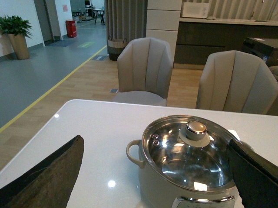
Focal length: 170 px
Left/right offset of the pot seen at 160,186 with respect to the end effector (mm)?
Approximately 34 millimeters to the right.
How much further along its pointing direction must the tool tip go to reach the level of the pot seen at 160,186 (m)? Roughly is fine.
0.14 meters more.
